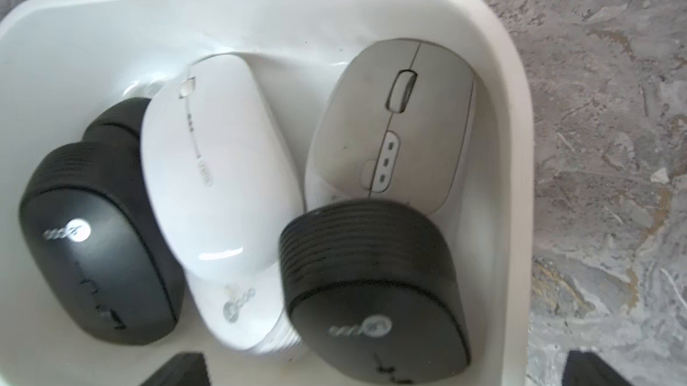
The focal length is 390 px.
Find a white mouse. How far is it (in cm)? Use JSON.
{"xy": [219, 179], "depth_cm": 15.6}
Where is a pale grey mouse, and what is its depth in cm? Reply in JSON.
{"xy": [397, 119], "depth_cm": 15.1}
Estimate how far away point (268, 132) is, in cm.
16.7
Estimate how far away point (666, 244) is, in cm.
15.3
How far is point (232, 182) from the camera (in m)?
0.16
